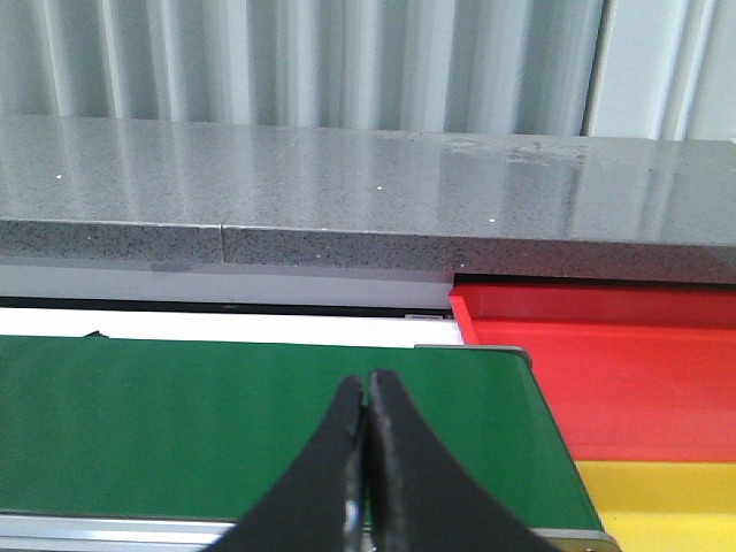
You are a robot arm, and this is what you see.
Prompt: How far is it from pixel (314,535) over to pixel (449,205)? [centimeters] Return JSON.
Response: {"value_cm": 55.9}

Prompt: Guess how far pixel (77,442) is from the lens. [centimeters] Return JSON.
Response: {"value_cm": 29.0}

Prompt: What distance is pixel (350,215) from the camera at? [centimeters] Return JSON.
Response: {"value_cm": 57.0}

